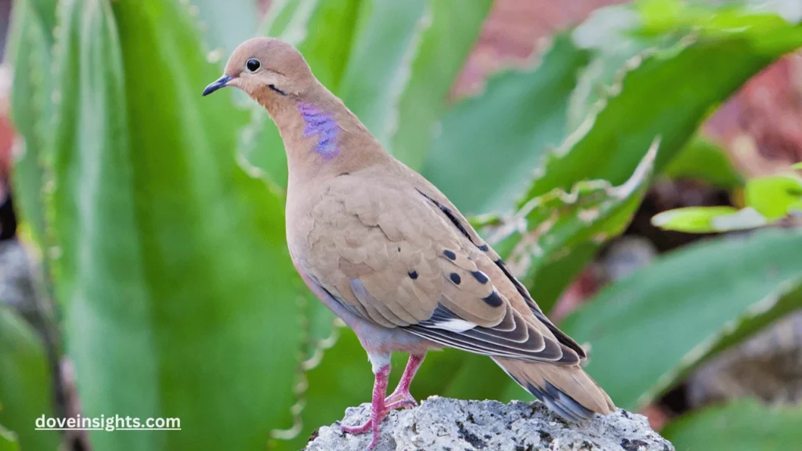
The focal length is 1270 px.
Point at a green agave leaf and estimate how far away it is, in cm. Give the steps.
Location: (505, 131)
Endpoints: (449, 197), (579, 48)
Size in the image = √((579 - 449)² + (197 - 48)²) = 198 px
True size ≈ 15.5 cm
Depth = focal length × true size / size in the image = 1270 × 15.5 / 198 = 99.4 cm
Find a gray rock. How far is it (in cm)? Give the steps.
Location: (493, 428)
Endpoints: (312, 435), (672, 448)
Size in the image = √((672 - 312)² + (448 - 435)²) = 360 px
True size ≈ 15.5 cm
Depth = focal length × true size / size in the image = 1270 × 15.5 / 360 = 54.7 cm
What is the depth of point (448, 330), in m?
0.555
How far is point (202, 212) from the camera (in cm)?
70.7
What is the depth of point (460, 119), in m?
1.012
